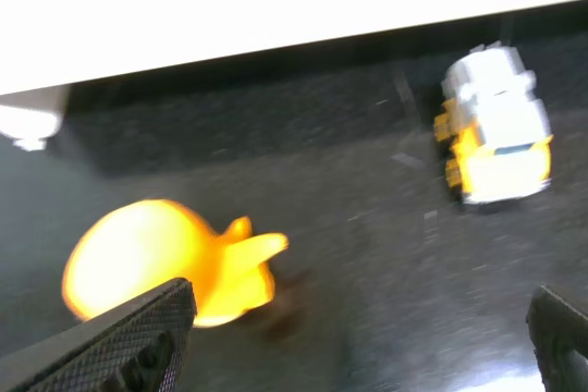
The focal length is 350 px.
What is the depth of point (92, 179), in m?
0.35
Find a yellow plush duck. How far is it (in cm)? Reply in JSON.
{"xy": [149, 244], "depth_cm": 16.5}
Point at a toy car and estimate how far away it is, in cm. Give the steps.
Location: (493, 136)
Edges: (471, 51), (509, 198)
Size in pixels = sqrt((509 - 471)**2 + (198 - 51)**2) = 152 px
Physical size ~ 11.0 cm
Distance = focal length * physical size / size in pixels = 350 * 11.0 / 152 = 25.3 cm
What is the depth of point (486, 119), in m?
0.24
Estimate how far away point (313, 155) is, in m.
0.32
